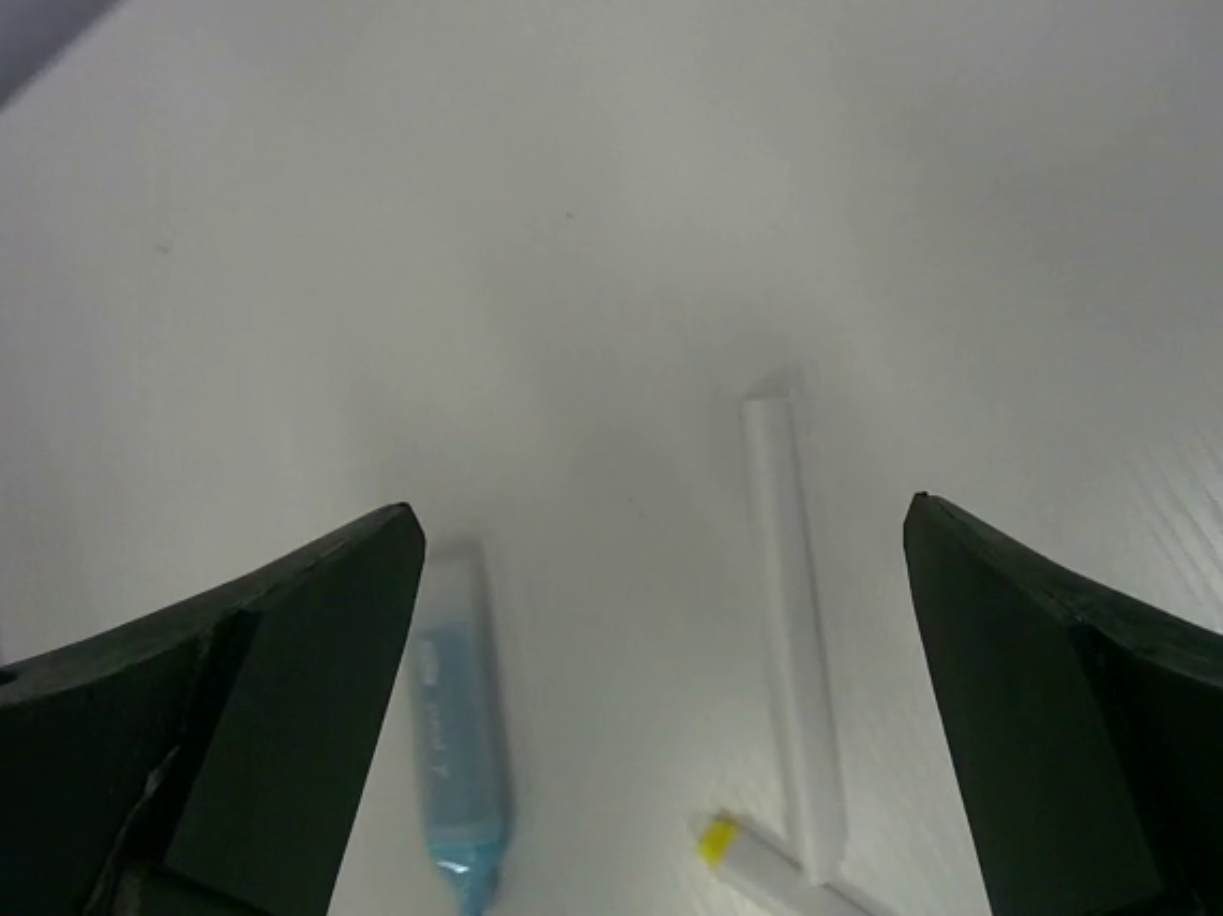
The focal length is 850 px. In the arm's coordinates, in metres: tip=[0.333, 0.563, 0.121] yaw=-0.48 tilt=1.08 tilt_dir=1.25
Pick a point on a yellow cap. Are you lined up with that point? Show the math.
Yellow cap: at (717, 835)
Going straight down, the gripper lands at: (763, 531)
Gap right in the picture ~ -0.016 m
Gap up in the picture ~ -0.079 m
Picture right, in the arm's axes = (cos(yaw), sin(yaw)) = (cos(-0.48), sin(-0.48)) = (0.887, -0.462)
Picture up, in the arm's axes = (-sin(yaw), cos(yaw)) = (0.462, 0.887)
Move = gap right * picture right + gap up * picture up = -0.016 * (0.887, -0.462) + (-0.079) * (0.462, 0.887) = (-0.051, -0.063) m
New position = tip + move = (0.333, 0.563) + (-0.051, -0.063) = (0.282, 0.500) m
Length of the move = sqrt((-0.051)**2 + (-0.063)**2) = 0.081 m
Lined up (within 0.02 m)? 0.081 >= 0.02, so no
